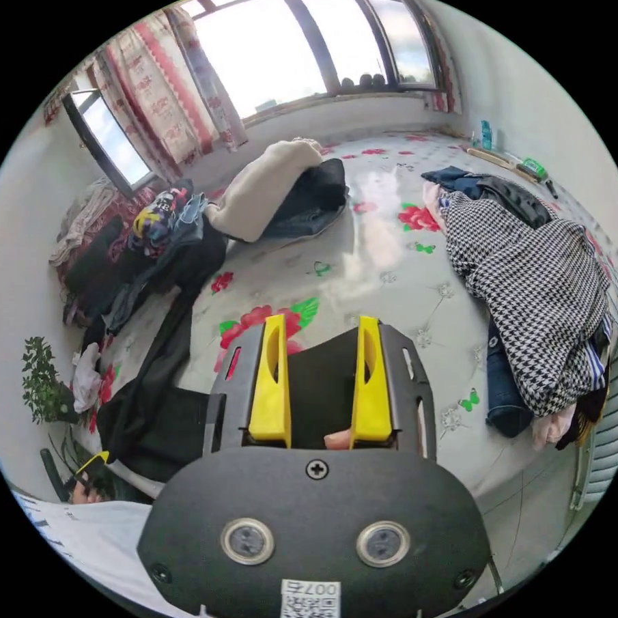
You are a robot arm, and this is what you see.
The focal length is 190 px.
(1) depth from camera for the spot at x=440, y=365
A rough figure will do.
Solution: 0.22 meters
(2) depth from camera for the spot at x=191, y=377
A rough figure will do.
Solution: 0.33 meters
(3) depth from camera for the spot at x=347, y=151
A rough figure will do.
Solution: 0.87 meters
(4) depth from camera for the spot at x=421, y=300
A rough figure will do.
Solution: 0.28 meters
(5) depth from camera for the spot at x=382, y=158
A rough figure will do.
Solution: 0.69 meters
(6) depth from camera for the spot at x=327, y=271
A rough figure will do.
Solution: 0.38 meters
